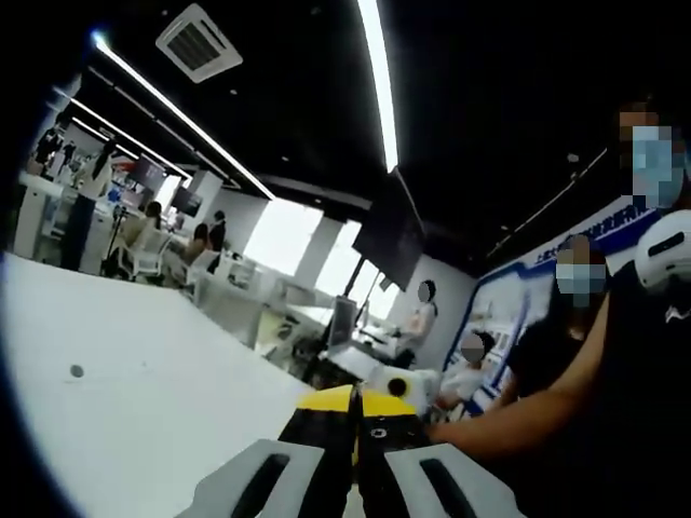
Comparing pixel 289,393 and pixel 207,127, the more distant object is pixel 207,127.
Looking at pixel 455,353 and pixel 262,236, the camera sits closer to pixel 455,353.
Comparing pixel 366,123 with pixel 273,244, the object at greater depth is pixel 273,244.
